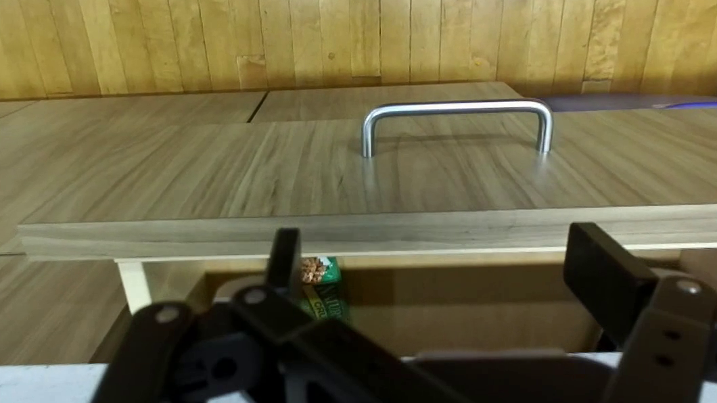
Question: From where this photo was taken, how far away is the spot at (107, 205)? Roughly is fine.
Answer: Looks like 24 cm.

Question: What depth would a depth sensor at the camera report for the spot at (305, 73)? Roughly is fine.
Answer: Looks like 99 cm.

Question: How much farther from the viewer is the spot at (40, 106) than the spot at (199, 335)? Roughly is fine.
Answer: I'd say 77 cm.

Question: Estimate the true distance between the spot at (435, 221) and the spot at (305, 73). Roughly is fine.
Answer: About 83 cm.

